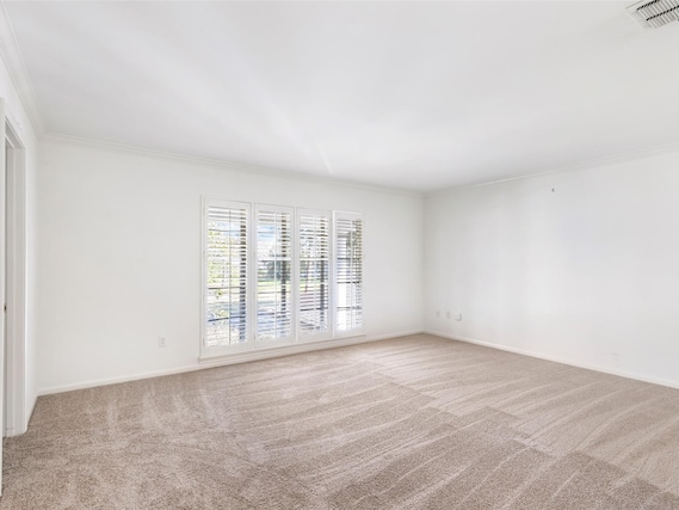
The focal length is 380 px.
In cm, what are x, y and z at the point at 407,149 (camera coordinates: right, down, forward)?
(75, -115, 415)

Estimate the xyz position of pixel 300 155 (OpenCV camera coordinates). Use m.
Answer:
(-0.45, -1.16, 4.46)

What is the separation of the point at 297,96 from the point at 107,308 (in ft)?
10.1

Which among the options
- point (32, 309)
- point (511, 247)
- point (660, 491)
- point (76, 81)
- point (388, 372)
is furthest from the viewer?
point (511, 247)

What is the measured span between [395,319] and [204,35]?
5.28 meters

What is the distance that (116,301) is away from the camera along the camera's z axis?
166 inches

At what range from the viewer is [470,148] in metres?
4.08

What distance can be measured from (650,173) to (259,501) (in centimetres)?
492

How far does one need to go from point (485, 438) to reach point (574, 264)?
9.83ft

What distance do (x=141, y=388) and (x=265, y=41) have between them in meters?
3.55

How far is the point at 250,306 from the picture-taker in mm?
4988

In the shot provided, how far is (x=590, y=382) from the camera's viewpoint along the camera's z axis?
4071mm

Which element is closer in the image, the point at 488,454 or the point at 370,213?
the point at 488,454

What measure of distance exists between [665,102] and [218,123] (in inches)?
144

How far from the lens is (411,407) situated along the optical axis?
11.3ft

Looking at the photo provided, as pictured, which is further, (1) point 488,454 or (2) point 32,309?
(2) point 32,309

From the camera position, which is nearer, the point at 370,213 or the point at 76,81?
the point at 76,81

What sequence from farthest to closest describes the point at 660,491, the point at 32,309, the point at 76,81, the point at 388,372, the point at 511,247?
the point at 511,247
the point at 388,372
the point at 32,309
the point at 76,81
the point at 660,491

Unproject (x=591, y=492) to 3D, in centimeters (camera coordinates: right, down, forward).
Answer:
(148, 139, 217)

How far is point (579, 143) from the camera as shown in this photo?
388 cm

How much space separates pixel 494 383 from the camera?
4.06 metres

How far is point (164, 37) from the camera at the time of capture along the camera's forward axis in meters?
2.16

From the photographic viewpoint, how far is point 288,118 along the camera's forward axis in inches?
130
